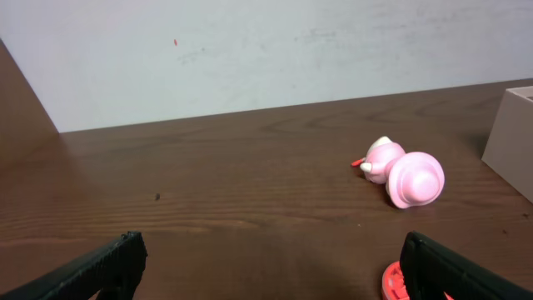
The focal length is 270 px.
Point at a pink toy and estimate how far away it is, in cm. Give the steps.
Location: (411, 173)
Opposite edges: (373, 143), (434, 199)
Size in the image = √((434 − 373)² + (199 − 143)²) = 83 px
True size ≈ 9.6 cm
Depth = focal length × true size ÷ size in the image = 270 × 9.6 ÷ 83 = 31.2 cm
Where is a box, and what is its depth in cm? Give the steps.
Location: (508, 155)
Opposite edges: (507, 89), (507, 181)
Size in the image = 181 − 89 = 92 px
True size ≈ 11.1 cm
Depth = focal length × true size ÷ size in the image = 270 × 11.1 ÷ 92 = 32.6 cm
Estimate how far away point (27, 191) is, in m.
0.466
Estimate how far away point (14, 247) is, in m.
0.353
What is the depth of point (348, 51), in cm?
54.4
